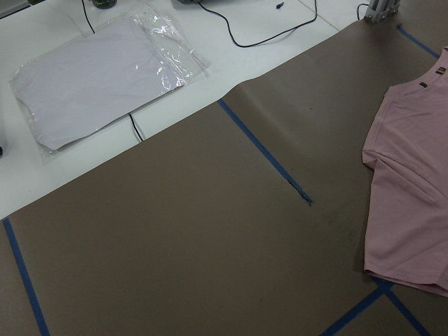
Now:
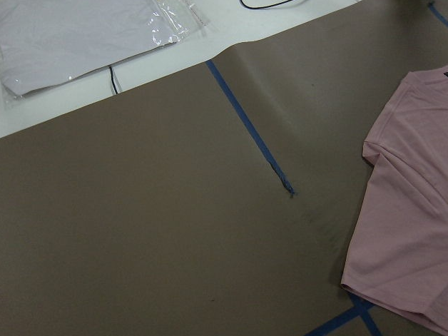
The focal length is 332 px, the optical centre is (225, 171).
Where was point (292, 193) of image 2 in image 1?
[310, 202]
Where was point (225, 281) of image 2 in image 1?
[268, 282]
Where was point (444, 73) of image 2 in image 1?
[420, 84]
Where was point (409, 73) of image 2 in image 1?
[390, 87]
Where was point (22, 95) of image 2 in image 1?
[57, 150]
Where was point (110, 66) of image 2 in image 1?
[129, 114]
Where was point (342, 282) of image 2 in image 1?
[365, 268]
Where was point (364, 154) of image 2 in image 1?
[364, 161]
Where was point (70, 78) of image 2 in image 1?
[96, 129]
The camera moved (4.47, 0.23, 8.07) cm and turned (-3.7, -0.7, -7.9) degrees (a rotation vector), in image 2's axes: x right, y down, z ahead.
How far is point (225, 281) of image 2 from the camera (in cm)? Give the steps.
Same point in image 1: (268, 282)
Lens distortion: small
With the camera's turn undone = (268, 282) rotated by (3.7, 0.7, 7.9) degrees = (257, 264)
Disparity in x = 257 - 225 = 32 px
Pixels from centre = 257 - 225 = 32 px
Depth = (focal length * move right - pixels from centre * move ahead) / disparity = (332 * 4.47 - 32 * 8.07) / 32 = (1484.04 - 258.24) / 32 = 1225.8 / 32 = 38.3 cm
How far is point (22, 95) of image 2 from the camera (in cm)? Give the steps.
Same point in image 1: (57, 150)
Lens distortion: small
With the camera's turn undone = (57, 150) rotated by (3.7, 0.7, 7.9) degrees = (67, 106)
Disparity in x = 67 - 22 = 45 px
Pixels from centre = 67 - 225 = -158 px
Depth = (focal length * move right - pixels from centre * move ahead) / disparity = (332 * 4.47 - (-158) * 8.07) / 45 = (1484.04 - (-1275.06)) / 45 = 2759.1 / 45 = 61.3 cm
